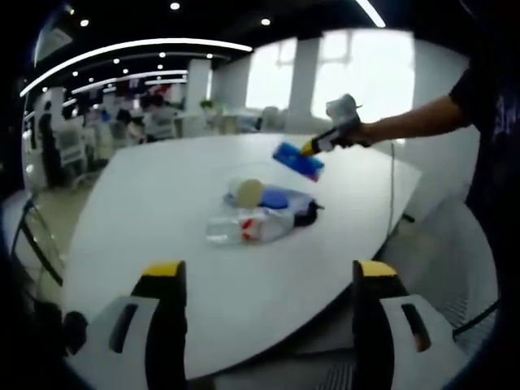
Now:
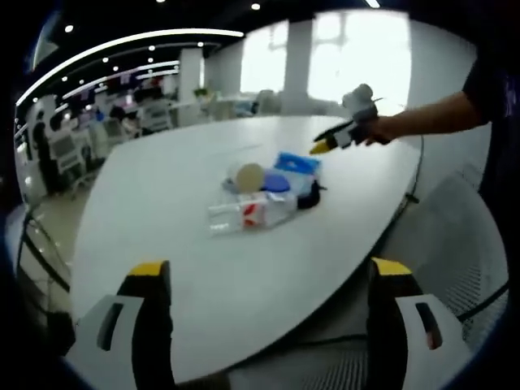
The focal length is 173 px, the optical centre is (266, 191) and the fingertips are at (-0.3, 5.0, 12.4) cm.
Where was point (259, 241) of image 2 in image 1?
[256, 255]
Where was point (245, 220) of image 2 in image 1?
[243, 234]
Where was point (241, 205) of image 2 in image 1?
[240, 219]
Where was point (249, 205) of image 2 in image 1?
[247, 219]
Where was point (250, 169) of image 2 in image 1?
[251, 185]
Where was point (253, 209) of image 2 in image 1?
[251, 223]
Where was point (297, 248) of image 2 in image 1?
[292, 263]
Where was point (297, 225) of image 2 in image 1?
[293, 241]
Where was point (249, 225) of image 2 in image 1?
[247, 239]
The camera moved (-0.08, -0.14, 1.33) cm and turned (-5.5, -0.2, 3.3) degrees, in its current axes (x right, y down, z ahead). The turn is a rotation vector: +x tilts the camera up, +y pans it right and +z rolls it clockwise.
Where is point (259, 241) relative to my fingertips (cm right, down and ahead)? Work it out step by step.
Match in image 1: (256, 255)
Lens distortion: small
Without the rotation = (256, 255) rotated by (5.5, 0.2, -3.3) degrees = (260, 237)
Shift in y = 237 - 241 = -4 px, too small to triangulate
Estimated depth ≈ 30.1 cm
Right of the camera ≈ -1.3 cm
Down from the camera ≈ 9.0 cm
Offset = (right, down, depth) - fingertips = (-1.3, 9.0, 30.1) - (-0.3, 5.0, 12.4) = (-1.0, 4.0, 17.7) cm
If I closed now, would that point be between the fingertips? no
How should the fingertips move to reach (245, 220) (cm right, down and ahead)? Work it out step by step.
Match in image 1: (243, 234)
Lens distortion: small
Without the rotation = (243, 234) rotated by (5.5, 0.2, -3.3) degrees = (246, 218)
Shift in y = 218 - 220 = -2 px, too small to triangulate
Estimated depth ≈ 31.0 cm
Right of the camera ≈ -3.9 cm
Down from the camera ≈ 5.3 cm
Offset = (right, down, depth) - fingertips = (-3.9, 5.3, 31.0) - (-0.3, 5.0, 12.4) = (-3.6, 0.3, 18.6) cm
If I closed now, would that point be between the fingertips? no
